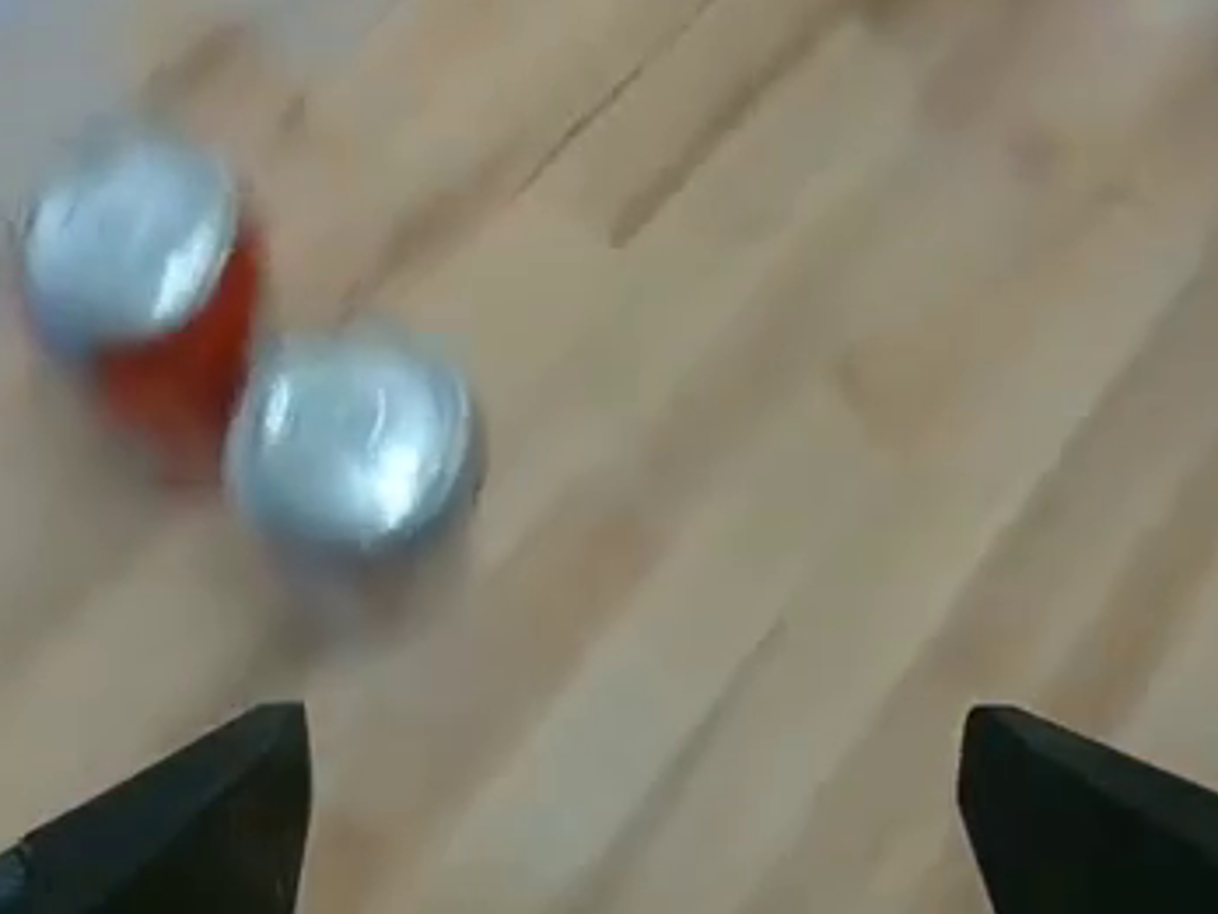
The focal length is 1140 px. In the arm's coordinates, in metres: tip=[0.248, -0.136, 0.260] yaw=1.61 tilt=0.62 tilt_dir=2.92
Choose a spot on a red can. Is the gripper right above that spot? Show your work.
Red can: at (148, 278)
Where the gripper would land: (419, 817)
Offset right in the image ≈ -0.078 m
Offset up in the image ≈ 0.123 m
Image right, in the arm's axes = (cos(yaw), sin(yaw)) = (cos(1.61), sin(1.61)) = (-0.039, 0.999)
Image up, in the arm's axes = (-sin(yaw), cos(yaw)) = (-0.999, -0.039)
Move = offset right × image right + offset up × image up = -0.078 × (-0.039, 0.999) + 0.123 × (-0.999, -0.039) = (-0.120, -0.083) m
Goal = tip + move = (0.248, -0.136) + (-0.120, -0.083) = (0.128, -0.219) m
Length of the move = √((-0.120)² + (-0.083)²) = 0.146 m
Lined up (within 0.02 m)? 0.146 ≥ 0.02, so no
